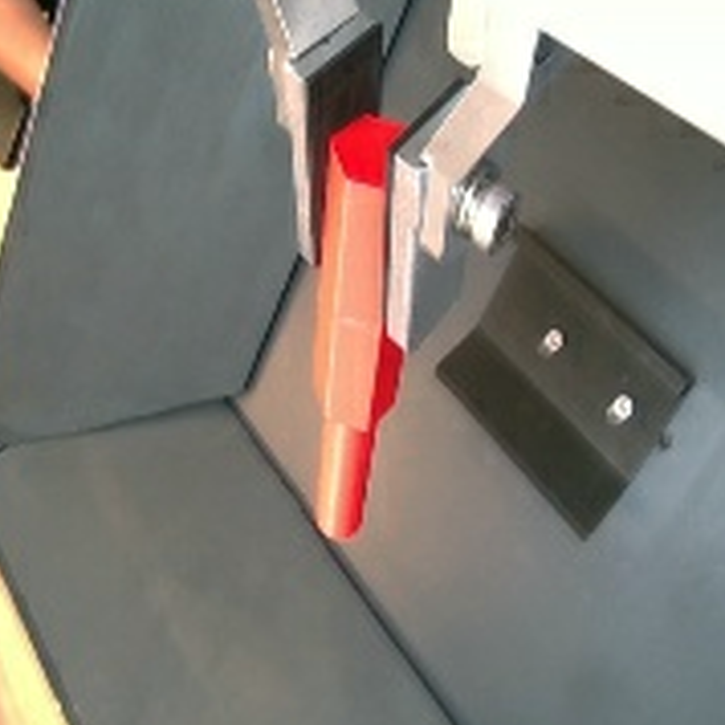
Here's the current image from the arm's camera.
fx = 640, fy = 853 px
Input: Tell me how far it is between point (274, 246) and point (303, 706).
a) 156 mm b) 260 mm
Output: b)
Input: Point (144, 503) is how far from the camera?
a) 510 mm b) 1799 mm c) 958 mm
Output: a)
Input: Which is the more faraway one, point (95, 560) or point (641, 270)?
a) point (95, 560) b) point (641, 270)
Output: a)
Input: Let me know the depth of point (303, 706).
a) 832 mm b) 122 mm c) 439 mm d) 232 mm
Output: c)
